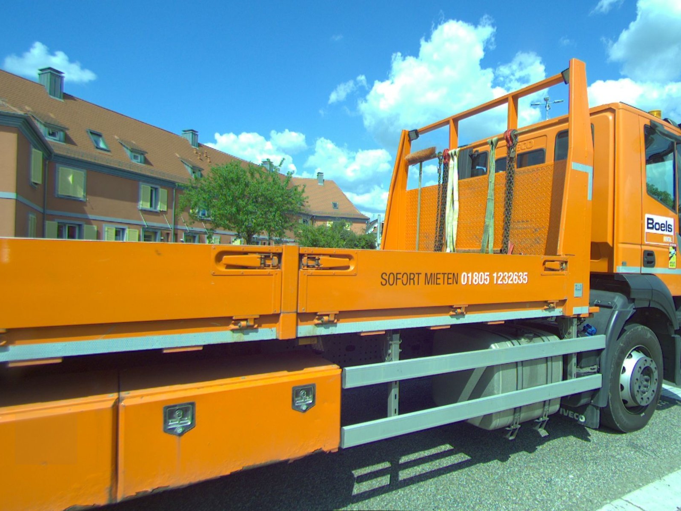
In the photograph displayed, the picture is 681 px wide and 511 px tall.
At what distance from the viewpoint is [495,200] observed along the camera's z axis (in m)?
3.89

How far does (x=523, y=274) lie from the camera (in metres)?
2.71

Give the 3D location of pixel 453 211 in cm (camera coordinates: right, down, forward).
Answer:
(121, -45, 438)

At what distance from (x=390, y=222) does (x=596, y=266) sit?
7.74 ft

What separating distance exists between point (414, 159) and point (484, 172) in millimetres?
1255

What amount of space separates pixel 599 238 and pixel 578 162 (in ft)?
2.82

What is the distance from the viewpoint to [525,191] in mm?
3597

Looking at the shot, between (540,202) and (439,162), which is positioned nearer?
(540,202)

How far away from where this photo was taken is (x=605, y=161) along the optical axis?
3.51m

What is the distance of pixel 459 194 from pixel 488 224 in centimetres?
53

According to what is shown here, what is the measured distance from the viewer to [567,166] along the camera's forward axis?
9.95 feet

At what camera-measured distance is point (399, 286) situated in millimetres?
2252

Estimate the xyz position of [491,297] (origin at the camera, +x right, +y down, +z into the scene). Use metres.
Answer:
(0.95, 0.26, 2.58)

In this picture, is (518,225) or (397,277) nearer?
(397,277)

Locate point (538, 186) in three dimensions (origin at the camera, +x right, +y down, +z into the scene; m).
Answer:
(1.68, -0.56, 3.45)

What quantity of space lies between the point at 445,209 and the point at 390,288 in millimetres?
2449

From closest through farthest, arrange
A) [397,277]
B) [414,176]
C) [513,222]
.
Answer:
[397,277] < [513,222] < [414,176]

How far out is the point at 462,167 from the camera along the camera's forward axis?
485 cm

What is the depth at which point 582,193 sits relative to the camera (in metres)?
3.14

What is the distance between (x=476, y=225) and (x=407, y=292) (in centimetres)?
215

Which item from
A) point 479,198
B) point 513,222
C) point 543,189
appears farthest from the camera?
point 479,198

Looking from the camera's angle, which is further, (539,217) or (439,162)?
(439,162)

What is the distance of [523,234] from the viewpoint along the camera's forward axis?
3.61m
